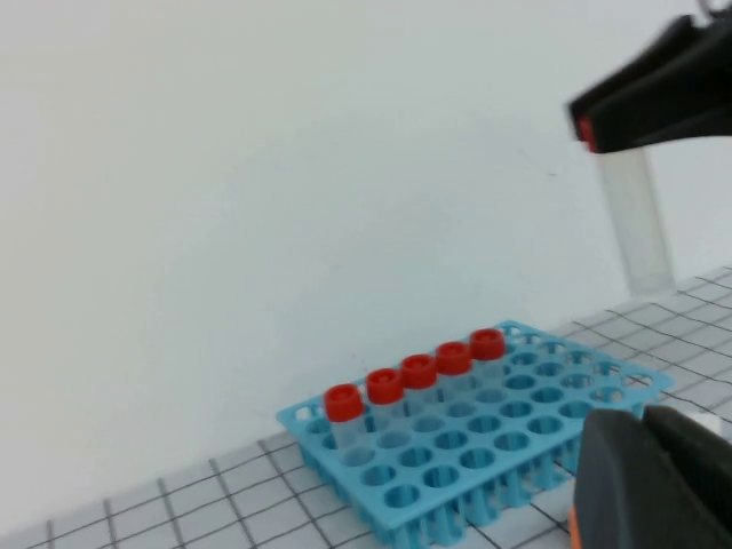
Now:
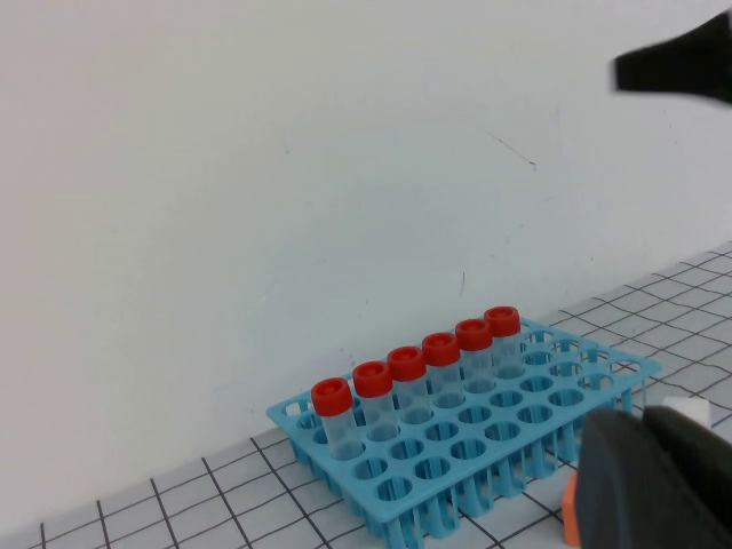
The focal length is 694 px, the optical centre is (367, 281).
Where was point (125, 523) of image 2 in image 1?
[131, 522]
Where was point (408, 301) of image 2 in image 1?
[420, 309]
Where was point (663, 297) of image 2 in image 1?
[678, 312]
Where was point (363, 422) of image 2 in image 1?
[373, 429]
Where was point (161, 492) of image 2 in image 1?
[169, 492]
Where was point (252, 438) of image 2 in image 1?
[260, 441]
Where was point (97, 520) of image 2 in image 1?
[104, 519]
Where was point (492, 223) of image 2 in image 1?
[506, 233]
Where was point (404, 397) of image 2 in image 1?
[415, 405]
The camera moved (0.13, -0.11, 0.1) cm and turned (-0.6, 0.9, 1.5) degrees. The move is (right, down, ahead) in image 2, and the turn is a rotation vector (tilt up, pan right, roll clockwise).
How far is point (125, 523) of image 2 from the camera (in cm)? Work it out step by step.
Match in image 1: (131, 522)
Lens distortion: small
Without the rotation = (131, 522) rotated by (0.6, -0.9, -1.5) degrees = (126, 521)
Shift in y = 521 − 523 = -2 px, too small to triangulate
Depth ≈ 59.6 cm
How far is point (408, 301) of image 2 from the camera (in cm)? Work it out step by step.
Match in image 1: (420, 309)
Lens distortion: small
Without the rotation = (420, 309) rotated by (0.6, -0.9, -1.5) degrees = (410, 300)
Shift in x = 410 − 408 = 2 px, too small to triangulate
Depth ≈ 73.4 cm
